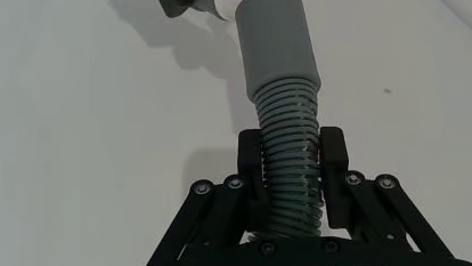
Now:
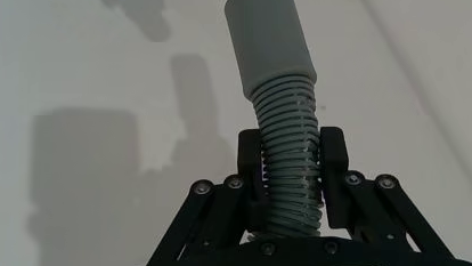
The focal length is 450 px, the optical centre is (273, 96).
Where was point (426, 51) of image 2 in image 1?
[453, 20]
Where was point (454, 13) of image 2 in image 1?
out of view
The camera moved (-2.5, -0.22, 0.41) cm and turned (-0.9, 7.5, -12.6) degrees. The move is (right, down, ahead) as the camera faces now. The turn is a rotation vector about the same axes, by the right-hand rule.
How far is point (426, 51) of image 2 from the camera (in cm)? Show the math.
Match in image 1: (453, 20)
Lens distortion: small
Corrected for the turn = (453, 20) rotated by (0.9, -7.5, 12.6) degrees = (401, 49)
Disparity in x = 401 - 426 = -25 px
Pixels from centre = 401 - 273 = 128 px
Depth = (focal length * move right - pixels from centre * move ahead) / disparity = (450 * (-2.5) - 128 * 0.41) / (-25) = (-1125 - 52.48) / (-25) = -1177.48 / (-25) = 47.1 cm
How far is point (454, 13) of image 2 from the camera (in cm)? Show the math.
Match in image 1: out of view, so can't triangulate
Estimated depth ≈ 45.7 cm
